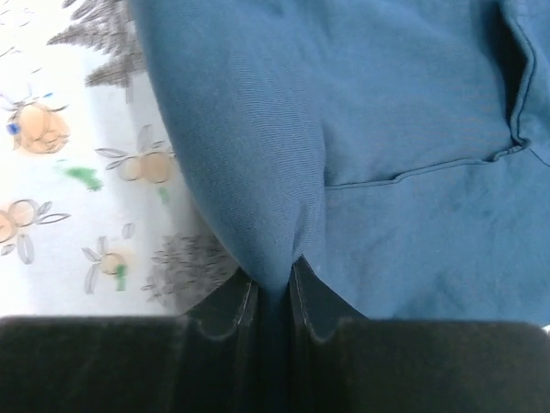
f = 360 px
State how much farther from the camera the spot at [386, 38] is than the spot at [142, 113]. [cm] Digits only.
3.1
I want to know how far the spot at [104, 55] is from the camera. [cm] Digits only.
14.4
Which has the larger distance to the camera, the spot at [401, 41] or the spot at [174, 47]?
spot at [401, 41]
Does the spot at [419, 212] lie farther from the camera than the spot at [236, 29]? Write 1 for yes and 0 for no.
1
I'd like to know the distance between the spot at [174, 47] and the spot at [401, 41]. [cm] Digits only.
12.2
